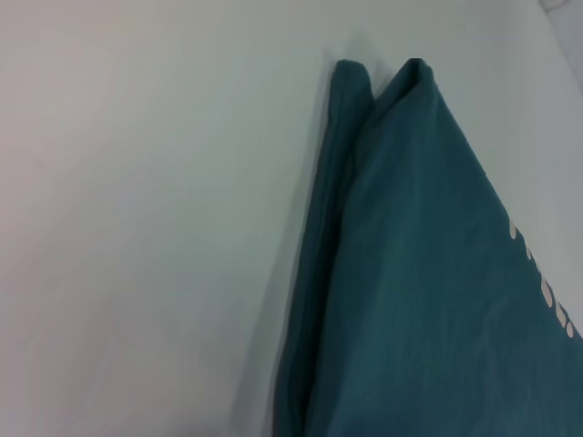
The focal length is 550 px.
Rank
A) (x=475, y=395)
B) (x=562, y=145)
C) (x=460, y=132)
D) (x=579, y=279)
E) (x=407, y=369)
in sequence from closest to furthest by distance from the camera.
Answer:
(x=407, y=369) → (x=475, y=395) → (x=460, y=132) → (x=579, y=279) → (x=562, y=145)

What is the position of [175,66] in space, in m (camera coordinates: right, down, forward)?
(-0.044, -0.062, 0.221)

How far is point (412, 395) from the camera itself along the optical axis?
11.36 inches

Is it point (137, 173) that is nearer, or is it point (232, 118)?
point (137, 173)

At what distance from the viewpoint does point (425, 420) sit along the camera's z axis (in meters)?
0.294

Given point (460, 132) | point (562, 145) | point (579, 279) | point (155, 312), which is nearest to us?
point (155, 312)

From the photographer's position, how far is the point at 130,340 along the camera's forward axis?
0.179 metres

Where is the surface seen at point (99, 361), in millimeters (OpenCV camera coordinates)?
(-56, 42, 169)

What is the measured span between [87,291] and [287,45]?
0.565 ft

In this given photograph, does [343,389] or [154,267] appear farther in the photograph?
[343,389]

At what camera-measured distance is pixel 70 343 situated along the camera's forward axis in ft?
0.534

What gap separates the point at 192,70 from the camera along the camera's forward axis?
22.9cm

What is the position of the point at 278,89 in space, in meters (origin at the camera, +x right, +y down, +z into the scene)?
(-0.003, -0.065, 0.273)

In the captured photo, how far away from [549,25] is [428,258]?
0.813 meters

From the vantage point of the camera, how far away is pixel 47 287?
0.529 ft

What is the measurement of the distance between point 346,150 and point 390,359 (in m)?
0.113

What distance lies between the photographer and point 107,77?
196 millimetres

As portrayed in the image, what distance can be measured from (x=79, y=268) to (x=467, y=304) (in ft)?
0.923

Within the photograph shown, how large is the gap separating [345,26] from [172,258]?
0.212 m

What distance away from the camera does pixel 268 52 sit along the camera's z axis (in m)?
0.272

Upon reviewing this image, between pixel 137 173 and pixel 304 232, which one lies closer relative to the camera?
pixel 137 173

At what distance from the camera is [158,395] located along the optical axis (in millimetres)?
182

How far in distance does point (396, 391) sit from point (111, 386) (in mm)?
156
